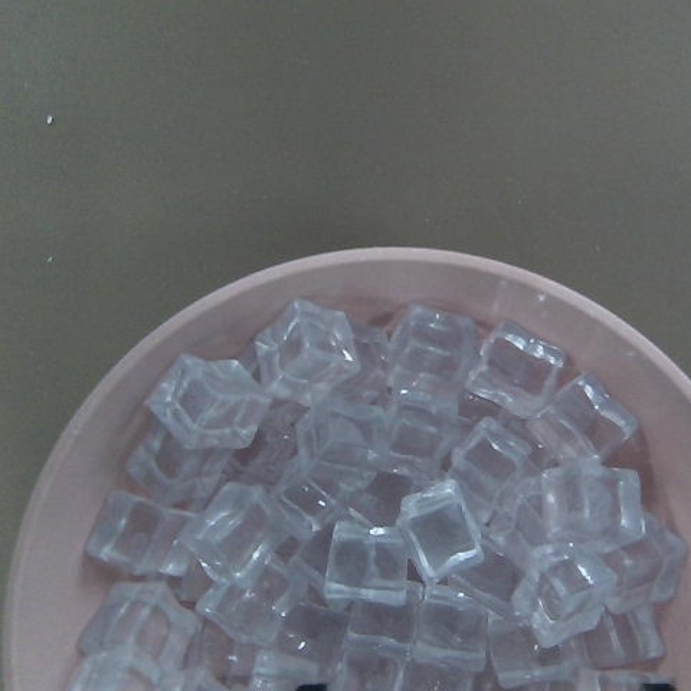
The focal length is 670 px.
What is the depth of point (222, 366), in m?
0.21
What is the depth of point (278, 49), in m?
0.28
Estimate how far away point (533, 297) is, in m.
0.22
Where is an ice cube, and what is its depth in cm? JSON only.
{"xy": [307, 351], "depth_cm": 21.3}
